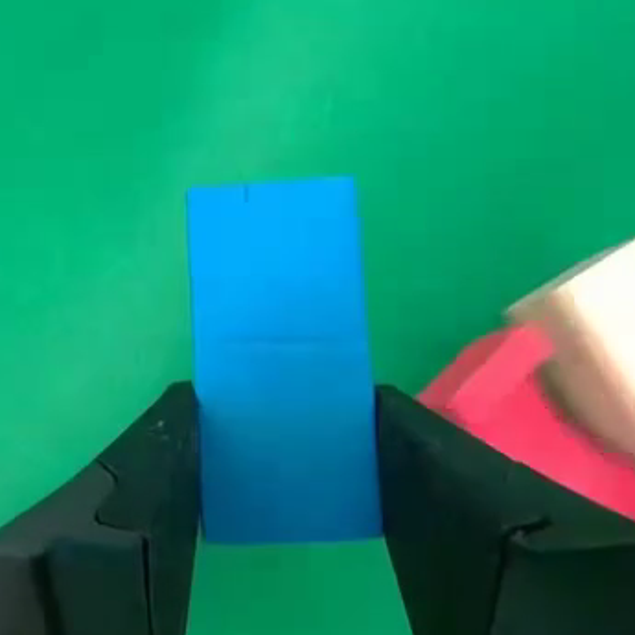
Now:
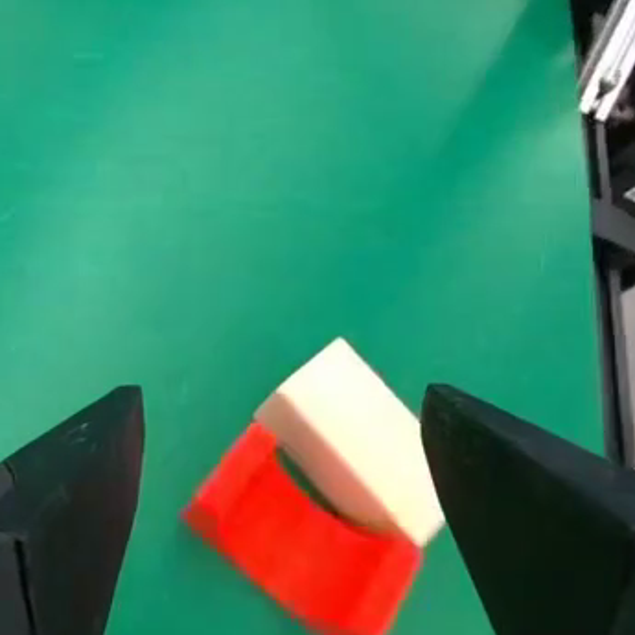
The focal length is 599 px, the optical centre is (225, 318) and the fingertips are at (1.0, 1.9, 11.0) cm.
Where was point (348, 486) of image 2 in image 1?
[627, 414]
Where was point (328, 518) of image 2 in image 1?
[590, 448]
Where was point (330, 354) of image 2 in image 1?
[633, 253]
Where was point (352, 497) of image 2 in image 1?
[628, 427]
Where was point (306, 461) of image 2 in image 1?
[577, 381]
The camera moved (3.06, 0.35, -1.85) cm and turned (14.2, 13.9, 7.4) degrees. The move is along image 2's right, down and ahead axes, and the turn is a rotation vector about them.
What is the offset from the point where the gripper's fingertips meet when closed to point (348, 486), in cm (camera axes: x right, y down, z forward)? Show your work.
Same point in image 1: (627, 414)
Lens distortion: small
Corrected for the turn = (627, 414) rotated by (-14.2, -13.9, -7.4) degrees = (476, 512)
Parallax in x = 476 - 348 = 128 px
Pixels from centre = 476 - 225 = 251 px
Depth = (focal length × move right - pixels from centre × move ahead) / parallax = (599 × 3.06 - 251 × (-1.85)) / 128 = (1832.94 - (-464.35)) / 128 = 2297.29 / 128 = 17.9 cm
Right of the camera = (x - centre x) × depth / focal length = (348 - 225) × 17.9 / 599 = 3.7 cm
Down from the camera = (y - centre y) × depth / focal length = (486 - 318) × 17.9 / 599 = 5.0 cm
From the fingertips = (right, down, depth) - fingertips = (3.7, 5.0, 17.9) - (1.0, 1.9, 11.0) = (2.7, 3.1, 6.9) cm
Is that point where the fingertips would close? no
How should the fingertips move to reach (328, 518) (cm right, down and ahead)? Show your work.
Same point in image 1: (590, 448)
Lens distortion: small
Corrected for the turn = (590, 448) rotated by (-14.2, -13.9, -7.4) degrees = (454, 552)
Parallax in x = 454 - 328 = 126 px
Pixels from centre = 454 - 225 = 229 px
Depth = (focal length × move right - pixels from centre × move ahead) / parallax = (599 × 3.06 - 229 × (-1.85)) / 126 = (1832.94 - (-423.65)) / 126 = 2256.59 / 126 = 17.9 cm
Right of the camera = (x - centre x) × depth / focal length = (328 - 225) × 17.9 / 599 = 3.1 cm
Down from the camera = (y - centre y) × depth / focal length = (518 - 318) × 17.9 / 599 = 6.0 cm
From the fingertips = (right, down, depth) - fingertips = (3.1, 6.0, 17.9) - (1.0, 1.9, 11.0) = (2.1, 4.1, 6.9) cm
Is that point where the fingertips would close? no
